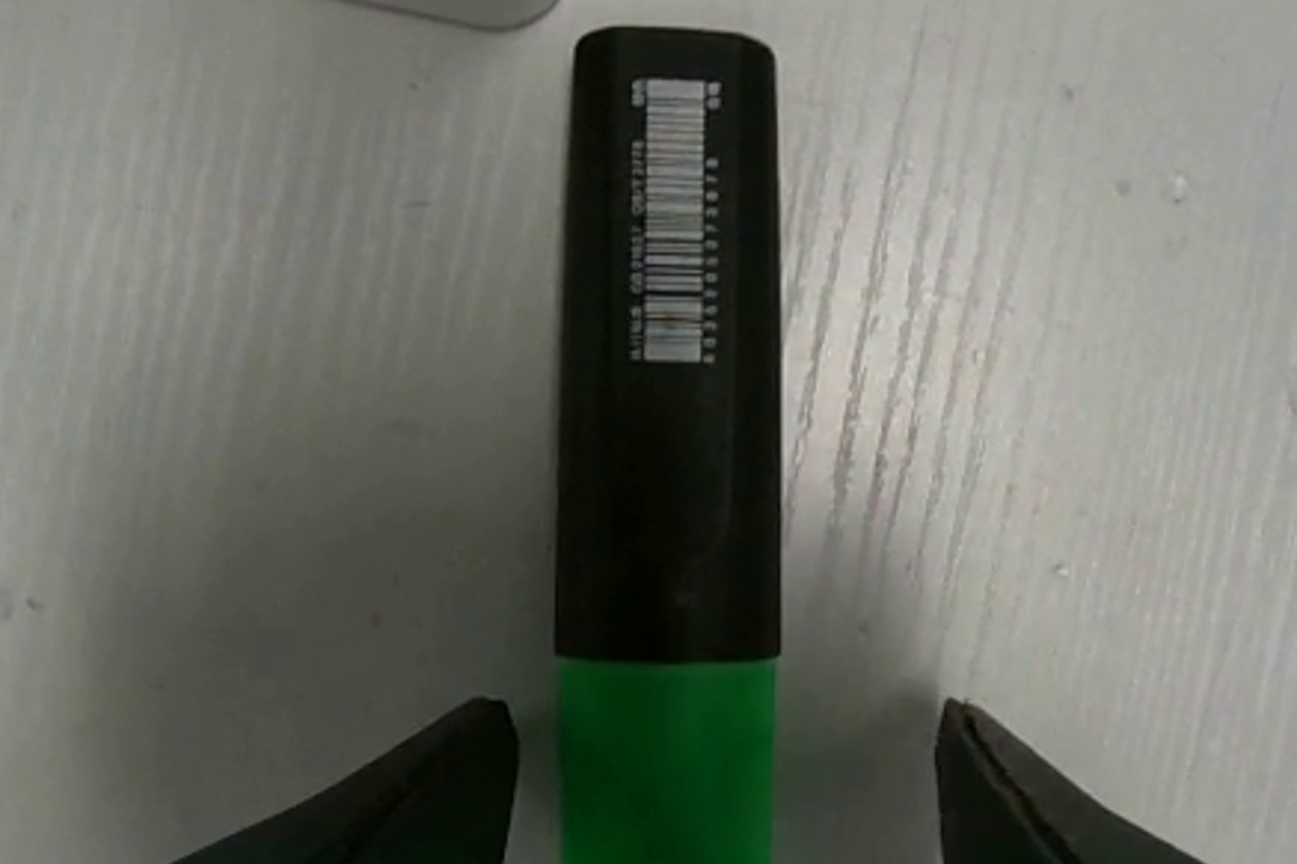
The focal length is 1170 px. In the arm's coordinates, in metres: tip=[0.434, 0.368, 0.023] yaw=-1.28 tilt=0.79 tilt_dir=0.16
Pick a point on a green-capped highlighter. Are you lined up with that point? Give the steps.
Green-capped highlighter: at (669, 313)
Spot straight below the gripper: (723, 728)
Error right in the picture ≈ -0.008 m
Error up in the picture ≈ 0.050 m
Picture right, in the arm's axes = (cos(yaw), sin(yaw)) = (cos(-1.28), sin(-1.28)) = (0.287, -0.958)
Picture up, in the arm's axes = (-sin(yaw), cos(yaw)) = (0.958, 0.287)
Move = error right × picture right + error up × picture up = -0.008 × (0.287, -0.958) + 0.050 × (0.958, 0.287) = (0.046, 0.022) m
Goal = tip + move = (0.434, 0.368) + (0.046, 0.022) = (0.480, 0.390) m
Length of the move = √(0.046² + 0.022²) = 0.051 m
Lined up (within 0.02 m)? 0.051 ≥ 0.02, so no
